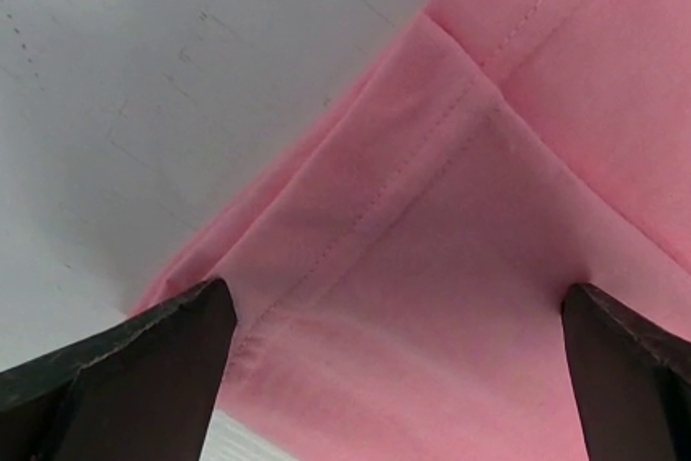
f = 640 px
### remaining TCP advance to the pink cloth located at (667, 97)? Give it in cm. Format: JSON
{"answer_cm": 2.3}

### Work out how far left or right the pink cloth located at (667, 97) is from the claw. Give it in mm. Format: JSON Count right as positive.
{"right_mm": 58}

